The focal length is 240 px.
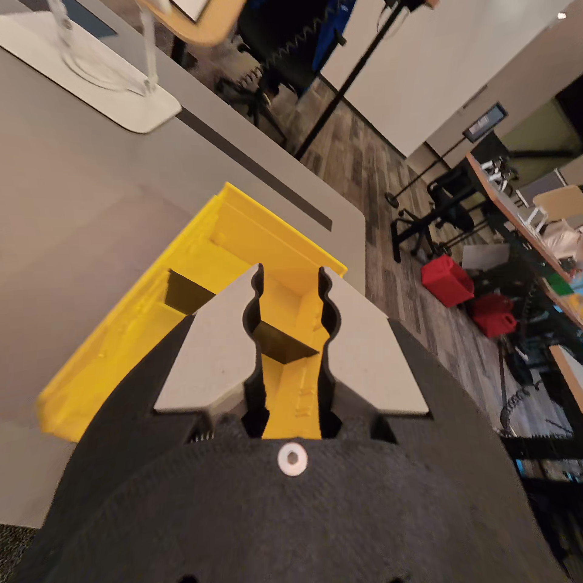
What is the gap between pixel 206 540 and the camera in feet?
0.130

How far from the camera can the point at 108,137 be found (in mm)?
372

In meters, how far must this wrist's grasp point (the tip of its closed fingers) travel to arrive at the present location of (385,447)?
0.113

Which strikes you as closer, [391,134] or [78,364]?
[78,364]

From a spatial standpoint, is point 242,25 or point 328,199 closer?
point 328,199

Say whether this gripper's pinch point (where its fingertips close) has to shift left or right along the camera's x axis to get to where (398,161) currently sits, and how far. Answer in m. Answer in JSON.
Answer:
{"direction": "right", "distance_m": 1.816}

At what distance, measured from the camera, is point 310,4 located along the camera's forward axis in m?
1.507

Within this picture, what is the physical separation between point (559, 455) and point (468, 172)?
6.559 feet

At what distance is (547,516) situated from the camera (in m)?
1.637

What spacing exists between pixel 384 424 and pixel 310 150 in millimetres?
2737

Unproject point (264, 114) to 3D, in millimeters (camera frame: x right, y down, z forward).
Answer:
(-203, -1353, 1865)

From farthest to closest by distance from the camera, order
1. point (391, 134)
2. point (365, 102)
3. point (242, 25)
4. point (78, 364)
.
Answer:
1. point (391, 134)
2. point (365, 102)
3. point (242, 25)
4. point (78, 364)

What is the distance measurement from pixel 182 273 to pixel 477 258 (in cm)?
358.9

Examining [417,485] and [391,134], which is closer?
[417,485]

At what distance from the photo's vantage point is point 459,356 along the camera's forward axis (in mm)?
2208

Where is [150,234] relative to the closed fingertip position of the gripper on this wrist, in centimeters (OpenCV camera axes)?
(-19.5, -6.3, 18.6)

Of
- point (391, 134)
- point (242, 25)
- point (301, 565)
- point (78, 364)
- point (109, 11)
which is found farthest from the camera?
point (391, 134)

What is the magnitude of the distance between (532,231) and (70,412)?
111.12 inches

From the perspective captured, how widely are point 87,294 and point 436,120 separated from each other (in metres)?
5.109

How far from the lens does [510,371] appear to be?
9.016 ft

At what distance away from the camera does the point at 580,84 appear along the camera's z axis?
488.7cm

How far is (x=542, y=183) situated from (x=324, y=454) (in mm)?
3523

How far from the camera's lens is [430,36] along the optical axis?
3140 mm

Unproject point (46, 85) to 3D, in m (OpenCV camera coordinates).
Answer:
(-0.354, -0.297, 0.352)

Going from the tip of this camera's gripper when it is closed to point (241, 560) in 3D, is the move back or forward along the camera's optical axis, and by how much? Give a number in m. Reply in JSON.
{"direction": "back", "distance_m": 0.115}

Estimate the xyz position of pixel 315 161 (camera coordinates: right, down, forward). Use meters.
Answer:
(0.236, -1.258, 2.364)

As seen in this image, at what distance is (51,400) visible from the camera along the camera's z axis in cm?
15.2
